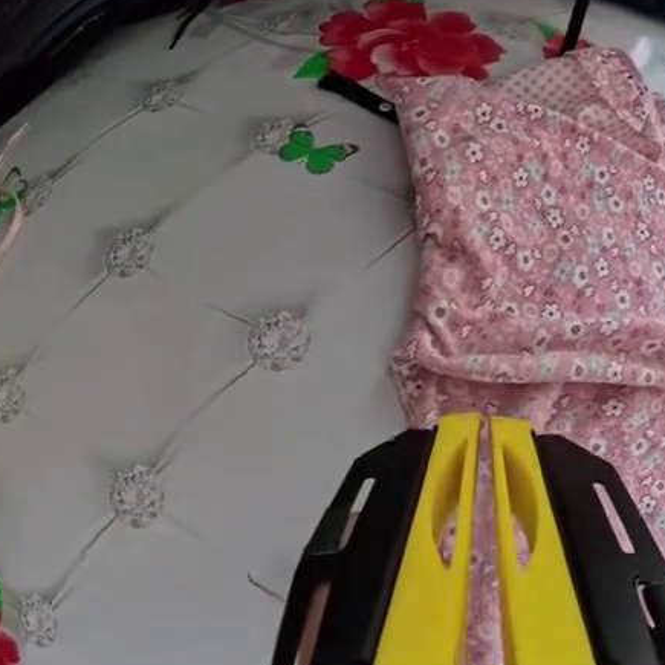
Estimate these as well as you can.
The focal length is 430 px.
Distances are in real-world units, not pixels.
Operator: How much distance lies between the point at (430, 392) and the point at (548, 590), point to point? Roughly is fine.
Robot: Roughly 19 cm.
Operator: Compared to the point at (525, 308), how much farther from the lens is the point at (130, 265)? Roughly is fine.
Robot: Roughly 5 cm.
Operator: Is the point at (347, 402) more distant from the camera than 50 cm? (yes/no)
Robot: No.
